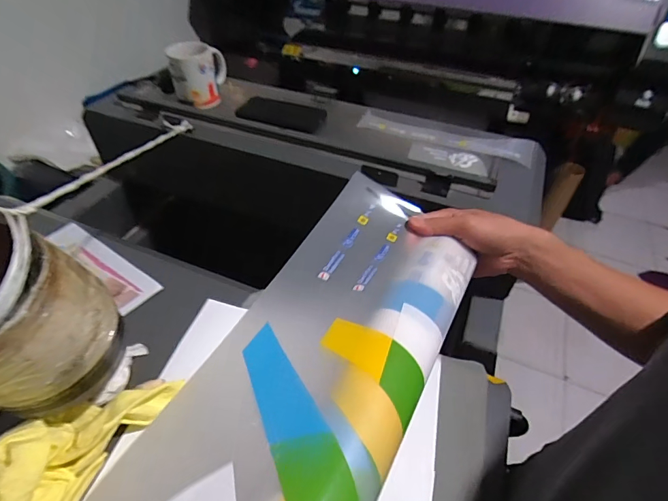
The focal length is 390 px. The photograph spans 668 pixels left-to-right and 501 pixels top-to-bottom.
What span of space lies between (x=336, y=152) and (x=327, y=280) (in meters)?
0.315

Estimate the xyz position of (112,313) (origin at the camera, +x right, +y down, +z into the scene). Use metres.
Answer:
(-0.201, 0.057, 0.358)

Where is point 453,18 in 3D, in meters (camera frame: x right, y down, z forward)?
(0.460, -0.894, 1.521)

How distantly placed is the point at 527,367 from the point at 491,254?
1.301m

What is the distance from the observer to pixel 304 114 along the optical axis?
2.349 ft

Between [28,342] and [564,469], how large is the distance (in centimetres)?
39.4

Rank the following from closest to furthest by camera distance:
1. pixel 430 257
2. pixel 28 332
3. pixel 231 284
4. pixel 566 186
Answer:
1. pixel 28 332
2. pixel 430 257
3. pixel 231 284
4. pixel 566 186

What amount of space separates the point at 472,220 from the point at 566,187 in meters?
1.338

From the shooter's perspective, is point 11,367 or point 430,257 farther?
point 430,257

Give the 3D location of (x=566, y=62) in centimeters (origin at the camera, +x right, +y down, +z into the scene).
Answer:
(77.6, -62.7, 131.7)

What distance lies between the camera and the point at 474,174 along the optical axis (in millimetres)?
621

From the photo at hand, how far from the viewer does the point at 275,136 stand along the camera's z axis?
669 mm

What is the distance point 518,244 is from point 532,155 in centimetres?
31.3

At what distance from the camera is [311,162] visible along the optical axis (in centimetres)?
64.0

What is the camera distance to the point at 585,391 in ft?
4.748

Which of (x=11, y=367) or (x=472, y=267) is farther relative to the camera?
(x=472, y=267)

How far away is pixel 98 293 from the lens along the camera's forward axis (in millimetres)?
342

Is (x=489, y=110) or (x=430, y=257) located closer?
(x=430, y=257)

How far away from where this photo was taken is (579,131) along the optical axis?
5.285ft

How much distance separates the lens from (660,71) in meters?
1.189

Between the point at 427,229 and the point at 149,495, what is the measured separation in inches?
13.77

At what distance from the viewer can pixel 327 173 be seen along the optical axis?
2.079ft

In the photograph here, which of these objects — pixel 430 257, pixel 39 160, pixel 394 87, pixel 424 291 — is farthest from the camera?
pixel 394 87
